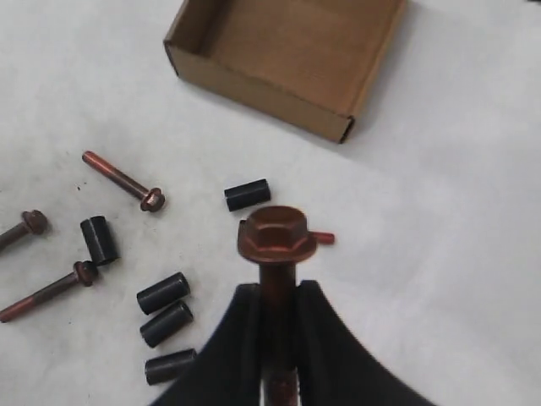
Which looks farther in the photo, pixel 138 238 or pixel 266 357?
pixel 138 238

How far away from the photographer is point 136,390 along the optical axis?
0.911 feet

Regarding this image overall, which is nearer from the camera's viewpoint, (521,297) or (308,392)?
(308,392)

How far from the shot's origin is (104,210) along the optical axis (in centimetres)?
29.5

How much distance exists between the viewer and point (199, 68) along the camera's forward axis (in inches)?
11.02

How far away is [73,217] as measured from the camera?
0.29 meters

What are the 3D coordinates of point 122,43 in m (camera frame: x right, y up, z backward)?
(-0.114, 0.105, -0.312)

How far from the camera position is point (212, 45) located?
31.3 centimetres

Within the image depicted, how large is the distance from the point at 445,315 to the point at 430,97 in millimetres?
158

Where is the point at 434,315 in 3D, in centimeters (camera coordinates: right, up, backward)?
(11.1, -9.1, -29.1)

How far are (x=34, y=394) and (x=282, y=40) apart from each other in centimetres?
30.0

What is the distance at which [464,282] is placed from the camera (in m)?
0.29

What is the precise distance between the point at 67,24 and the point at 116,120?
0.271 feet

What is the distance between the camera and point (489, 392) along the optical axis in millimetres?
284

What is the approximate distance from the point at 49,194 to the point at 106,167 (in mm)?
50

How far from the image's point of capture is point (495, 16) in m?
0.32

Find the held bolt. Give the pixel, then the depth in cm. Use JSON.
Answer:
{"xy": [276, 235], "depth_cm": 9.7}

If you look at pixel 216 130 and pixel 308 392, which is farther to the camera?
pixel 216 130
